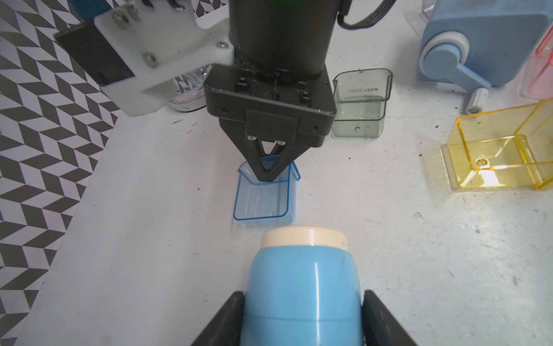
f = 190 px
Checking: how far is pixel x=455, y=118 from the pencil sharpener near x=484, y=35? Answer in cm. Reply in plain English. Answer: A string stretched from pixel x=455, y=118 to the pencil sharpener near x=484, y=35 would measure 5.8cm.
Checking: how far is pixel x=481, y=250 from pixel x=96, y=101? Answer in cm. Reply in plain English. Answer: A string stretched from pixel x=481, y=250 to pixel x=96, y=101 would measure 56.0cm.
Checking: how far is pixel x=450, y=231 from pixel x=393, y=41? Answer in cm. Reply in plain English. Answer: A string stretched from pixel x=450, y=231 to pixel x=393, y=41 would measure 21.0cm.
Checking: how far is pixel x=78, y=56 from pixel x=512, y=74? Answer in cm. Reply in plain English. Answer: A string stretched from pixel x=78, y=56 to pixel x=512, y=74 would measure 30.6cm.
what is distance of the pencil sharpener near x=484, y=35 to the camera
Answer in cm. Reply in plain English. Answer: In this image, the depth of the pencil sharpener near x=484, y=35 is roughly 14.8cm.
